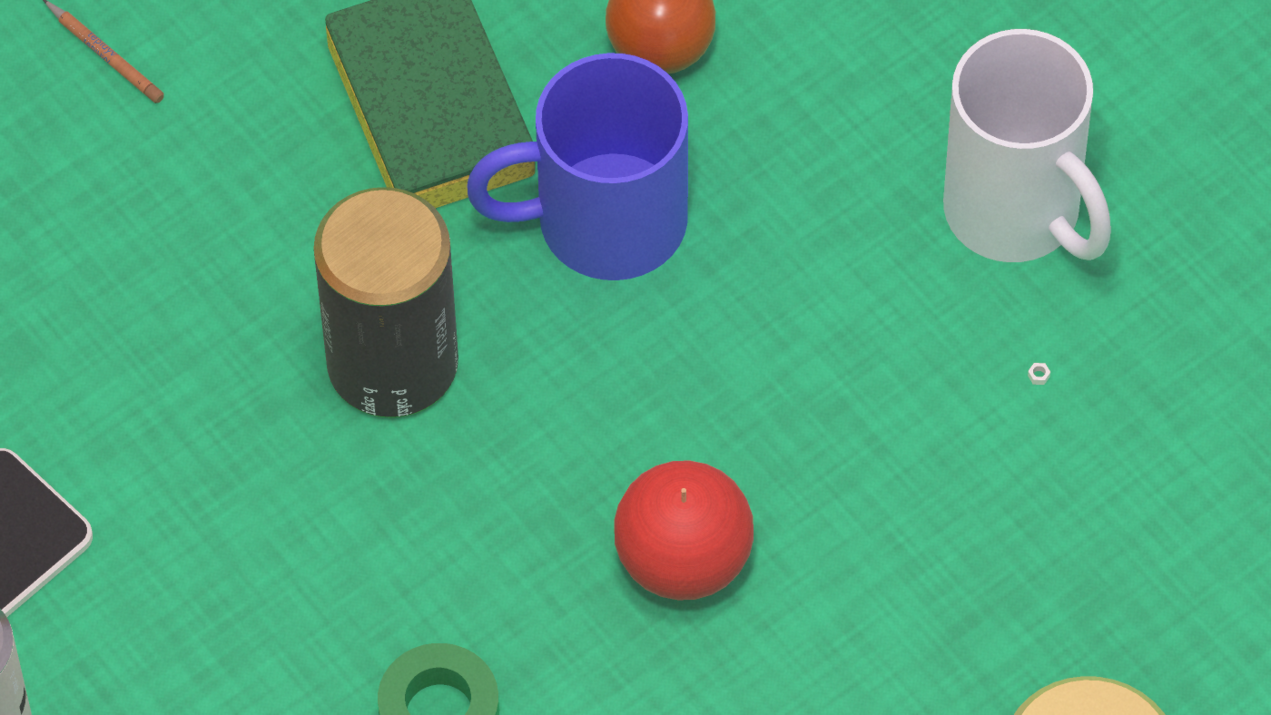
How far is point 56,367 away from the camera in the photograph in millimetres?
2879

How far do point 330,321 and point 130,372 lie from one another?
13.2 cm

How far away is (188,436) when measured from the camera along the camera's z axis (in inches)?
112.58

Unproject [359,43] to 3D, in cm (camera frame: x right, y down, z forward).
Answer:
(-14.1, -16.1, 293.8)

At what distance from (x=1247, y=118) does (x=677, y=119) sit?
1.003 ft

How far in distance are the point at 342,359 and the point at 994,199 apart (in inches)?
13.14

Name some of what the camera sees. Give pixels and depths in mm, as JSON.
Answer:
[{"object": "nut", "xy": [1041, 368], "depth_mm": 2872}, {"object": "pen", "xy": [106, 53], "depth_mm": 2961}]

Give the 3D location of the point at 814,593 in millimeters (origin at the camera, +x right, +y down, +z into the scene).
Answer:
(88, 116, 2815)

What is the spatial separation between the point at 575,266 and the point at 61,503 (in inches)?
11.30

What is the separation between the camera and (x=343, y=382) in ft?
9.34

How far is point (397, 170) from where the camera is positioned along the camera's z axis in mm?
2901

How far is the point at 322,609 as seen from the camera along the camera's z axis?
2.81 m

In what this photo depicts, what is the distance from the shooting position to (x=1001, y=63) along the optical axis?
2862 mm

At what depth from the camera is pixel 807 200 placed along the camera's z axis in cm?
292.3

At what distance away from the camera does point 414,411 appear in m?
2.86
